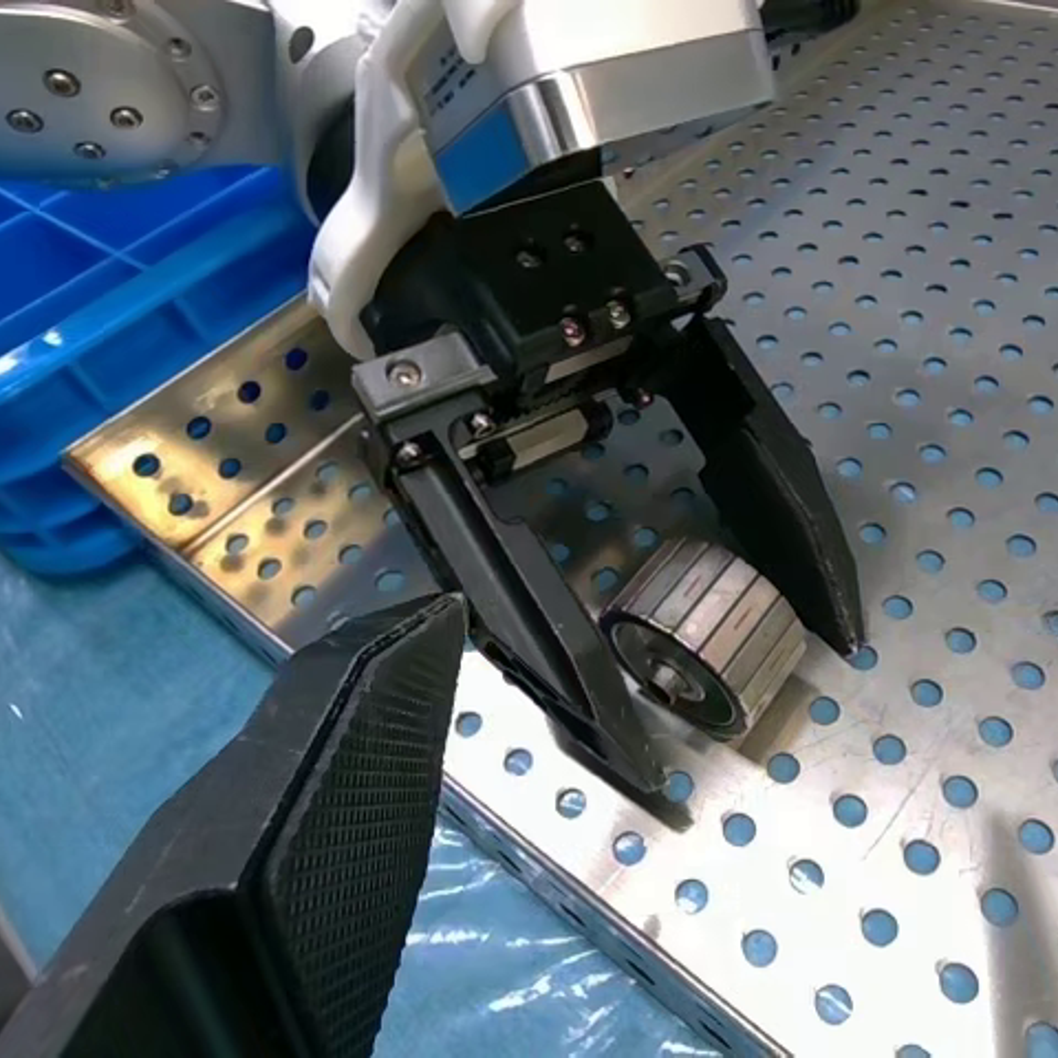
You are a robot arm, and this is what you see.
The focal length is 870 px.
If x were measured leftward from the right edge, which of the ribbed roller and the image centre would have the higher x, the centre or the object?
The centre
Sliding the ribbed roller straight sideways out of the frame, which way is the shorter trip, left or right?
Right
